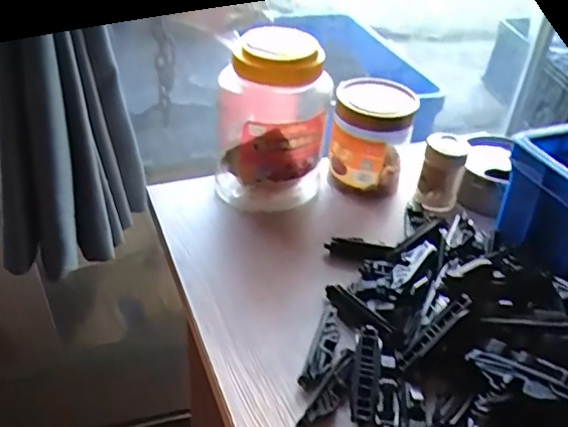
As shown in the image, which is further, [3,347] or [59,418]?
[59,418]

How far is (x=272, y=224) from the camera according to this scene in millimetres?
609

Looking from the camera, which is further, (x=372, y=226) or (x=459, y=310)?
(x=372, y=226)

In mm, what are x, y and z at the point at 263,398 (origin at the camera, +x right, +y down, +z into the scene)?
(-15, 138, 425)

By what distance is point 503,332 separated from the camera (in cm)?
42.5

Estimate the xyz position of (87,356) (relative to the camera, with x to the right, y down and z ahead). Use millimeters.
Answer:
(-472, 342, 1361)

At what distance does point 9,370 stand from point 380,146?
1.15m

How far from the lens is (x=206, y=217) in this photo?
0.61 metres

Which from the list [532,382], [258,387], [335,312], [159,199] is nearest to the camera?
[532,382]

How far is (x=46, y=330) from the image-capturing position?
1.25 metres

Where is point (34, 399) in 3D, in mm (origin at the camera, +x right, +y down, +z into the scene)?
(-598, 446, 1363)

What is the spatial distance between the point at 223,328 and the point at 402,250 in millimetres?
179

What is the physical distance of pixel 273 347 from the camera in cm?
46.9

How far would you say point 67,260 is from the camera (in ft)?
1.97

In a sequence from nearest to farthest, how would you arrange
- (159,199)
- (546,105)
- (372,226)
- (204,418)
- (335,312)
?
(335,312) < (159,199) < (372,226) < (546,105) < (204,418)

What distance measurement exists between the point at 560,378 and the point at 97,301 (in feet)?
3.78

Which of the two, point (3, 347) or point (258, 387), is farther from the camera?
point (3, 347)

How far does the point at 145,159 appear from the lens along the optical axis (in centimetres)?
118.9

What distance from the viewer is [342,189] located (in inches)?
25.36

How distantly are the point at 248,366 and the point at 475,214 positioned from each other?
0.35 meters

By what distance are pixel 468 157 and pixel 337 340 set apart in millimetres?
289

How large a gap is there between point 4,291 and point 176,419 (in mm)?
417

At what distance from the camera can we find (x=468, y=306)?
1.427 feet
